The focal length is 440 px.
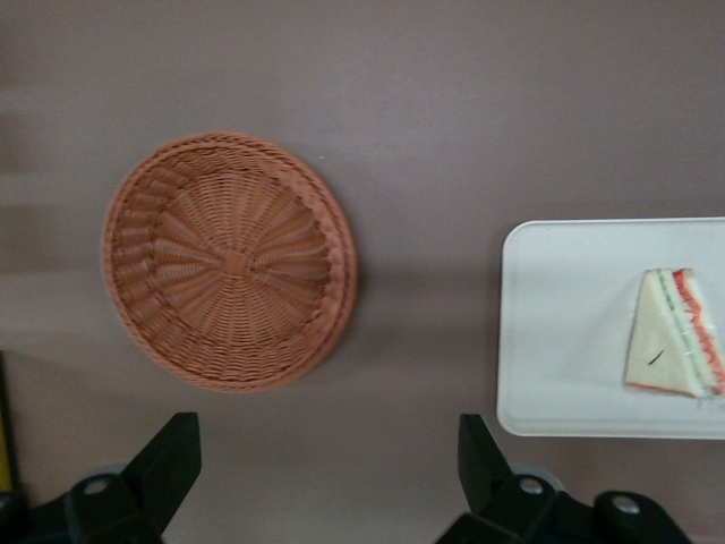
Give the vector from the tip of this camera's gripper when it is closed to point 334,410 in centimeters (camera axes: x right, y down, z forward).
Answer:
(-2.8, 12.0, 40.5)

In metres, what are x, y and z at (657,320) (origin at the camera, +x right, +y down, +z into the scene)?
(0.339, 0.049, 0.507)

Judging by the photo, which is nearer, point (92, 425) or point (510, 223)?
point (510, 223)

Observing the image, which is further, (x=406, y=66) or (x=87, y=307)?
(x=87, y=307)

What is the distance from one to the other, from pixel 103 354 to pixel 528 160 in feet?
1.929

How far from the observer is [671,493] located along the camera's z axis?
0.549 m

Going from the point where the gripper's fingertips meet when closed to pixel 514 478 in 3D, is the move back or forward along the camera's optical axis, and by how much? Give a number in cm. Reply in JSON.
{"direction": "back", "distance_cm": 5.7}

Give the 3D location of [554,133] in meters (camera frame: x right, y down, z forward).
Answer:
(0.208, -0.159, 0.481)

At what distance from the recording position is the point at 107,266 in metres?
0.499

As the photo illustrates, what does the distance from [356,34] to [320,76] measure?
59mm

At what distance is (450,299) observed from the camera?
527 millimetres

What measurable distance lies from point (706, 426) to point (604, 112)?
0.392m

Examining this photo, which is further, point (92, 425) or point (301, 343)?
point (92, 425)

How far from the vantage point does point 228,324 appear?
545 mm

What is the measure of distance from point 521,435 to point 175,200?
20.15 inches

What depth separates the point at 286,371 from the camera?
1.663 feet

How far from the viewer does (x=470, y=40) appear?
0.470 m

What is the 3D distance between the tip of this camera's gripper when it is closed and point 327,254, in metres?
0.357

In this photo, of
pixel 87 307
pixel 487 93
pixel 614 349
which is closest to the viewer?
pixel 487 93

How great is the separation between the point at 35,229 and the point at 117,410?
0.854ft

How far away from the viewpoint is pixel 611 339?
0.516m

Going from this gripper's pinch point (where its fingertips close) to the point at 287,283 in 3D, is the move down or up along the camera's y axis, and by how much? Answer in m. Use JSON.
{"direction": "up", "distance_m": 0.045}

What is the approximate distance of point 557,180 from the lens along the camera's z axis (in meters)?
0.490

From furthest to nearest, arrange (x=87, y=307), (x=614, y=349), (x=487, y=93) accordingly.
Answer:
(x=87, y=307), (x=614, y=349), (x=487, y=93)

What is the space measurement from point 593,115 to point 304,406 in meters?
0.484

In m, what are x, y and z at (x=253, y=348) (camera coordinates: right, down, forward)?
(-0.139, 0.087, 0.543)

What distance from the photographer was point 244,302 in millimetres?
538
